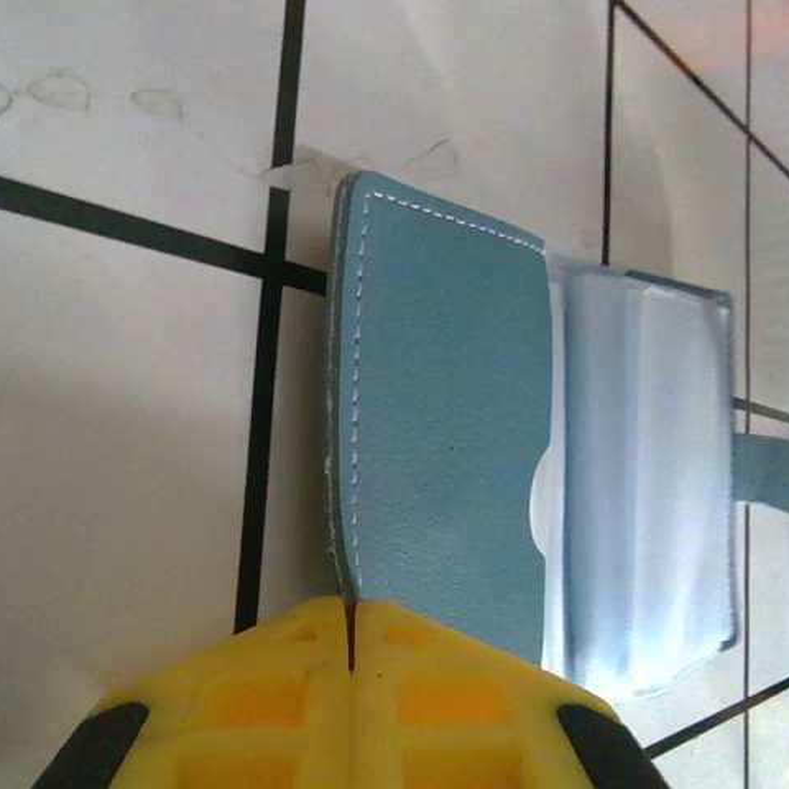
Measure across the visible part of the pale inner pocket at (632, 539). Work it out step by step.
Real size ≈ 9.6 cm
Endpoints: (626, 273), (637, 694)
Size in the image = √((637 − 626)² + (694 − 273)²) = 421 px
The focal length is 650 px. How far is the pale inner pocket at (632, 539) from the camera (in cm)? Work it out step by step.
Depth = focal length × real size / size in the image = 650 × 9.6 / 421 = 14.8 cm
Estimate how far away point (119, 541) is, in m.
0.083
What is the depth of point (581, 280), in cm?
14.0
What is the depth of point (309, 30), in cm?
10.5
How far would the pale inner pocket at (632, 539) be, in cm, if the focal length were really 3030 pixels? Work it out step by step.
Depth = focal length × real size / size in the image = 3030 × 9.6 / 421 = 69.1 cm
